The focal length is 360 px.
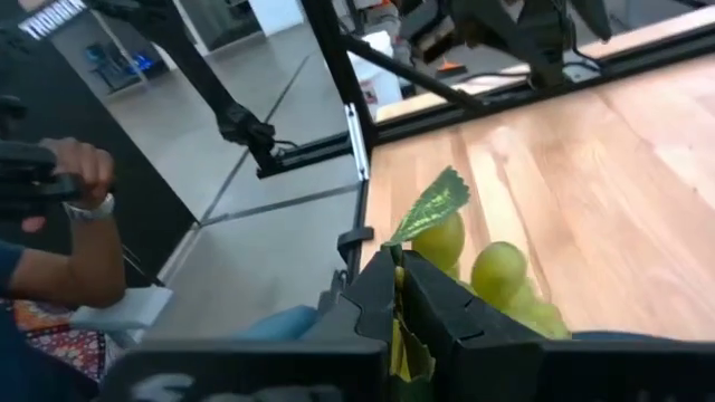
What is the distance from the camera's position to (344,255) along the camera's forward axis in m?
0.555

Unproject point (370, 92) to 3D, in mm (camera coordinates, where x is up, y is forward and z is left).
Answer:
(718, 2344, -72)

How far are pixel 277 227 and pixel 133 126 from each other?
13.375 ft

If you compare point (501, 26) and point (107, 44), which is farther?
point (107, 44)

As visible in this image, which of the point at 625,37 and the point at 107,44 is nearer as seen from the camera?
the point at 625,37

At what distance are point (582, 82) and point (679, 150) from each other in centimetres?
22.5

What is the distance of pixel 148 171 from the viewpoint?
2213 millimetres

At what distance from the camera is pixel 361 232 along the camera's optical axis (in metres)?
0.563

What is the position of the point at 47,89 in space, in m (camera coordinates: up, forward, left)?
(0.551, 1.743, 1.524)

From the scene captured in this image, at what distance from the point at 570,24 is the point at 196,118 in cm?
459.4

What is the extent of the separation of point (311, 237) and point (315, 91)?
6.688 feet

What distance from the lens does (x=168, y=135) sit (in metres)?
4.314

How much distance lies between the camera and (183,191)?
3.024 meters

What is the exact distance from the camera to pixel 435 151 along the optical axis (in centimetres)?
66.8

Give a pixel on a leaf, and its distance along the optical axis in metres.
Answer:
[430, 207], 0.120 metres

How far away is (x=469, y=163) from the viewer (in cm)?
60.6

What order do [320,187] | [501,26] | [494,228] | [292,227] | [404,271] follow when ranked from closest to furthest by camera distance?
1. [404,271]
2. [501,26]
3. [494,228]
4. [292,227]
5. [320,187]

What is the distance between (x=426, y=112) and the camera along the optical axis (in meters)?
0.741
